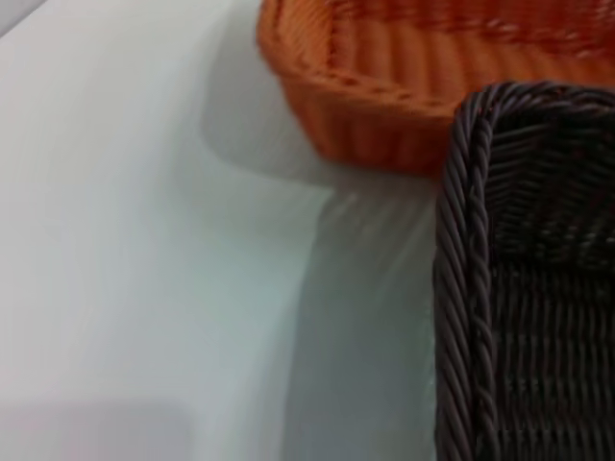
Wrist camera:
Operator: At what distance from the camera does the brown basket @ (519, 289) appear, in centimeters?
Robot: It's 30.6 centimeters away.
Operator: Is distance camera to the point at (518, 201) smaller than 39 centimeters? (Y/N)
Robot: Y
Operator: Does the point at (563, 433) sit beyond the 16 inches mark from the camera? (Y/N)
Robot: N
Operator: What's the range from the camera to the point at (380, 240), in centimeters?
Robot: Roughly 33.1 centimeters from the viewpoint.
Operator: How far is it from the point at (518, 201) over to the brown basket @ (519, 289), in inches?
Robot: ~1.8 inches
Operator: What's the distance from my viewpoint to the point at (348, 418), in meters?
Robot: I'd say 0.274 meters.
